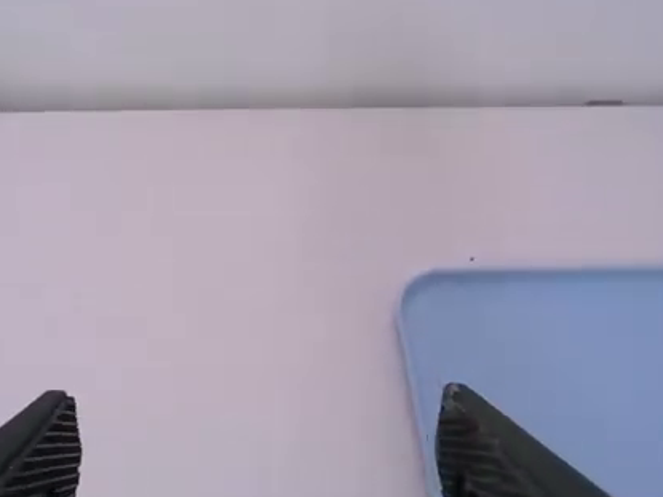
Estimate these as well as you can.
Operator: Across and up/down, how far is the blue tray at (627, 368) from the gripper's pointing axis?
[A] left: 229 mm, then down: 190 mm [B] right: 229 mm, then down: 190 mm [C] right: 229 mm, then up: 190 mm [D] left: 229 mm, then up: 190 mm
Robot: B
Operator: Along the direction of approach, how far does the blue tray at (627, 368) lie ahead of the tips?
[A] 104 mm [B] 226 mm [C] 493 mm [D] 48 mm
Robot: B
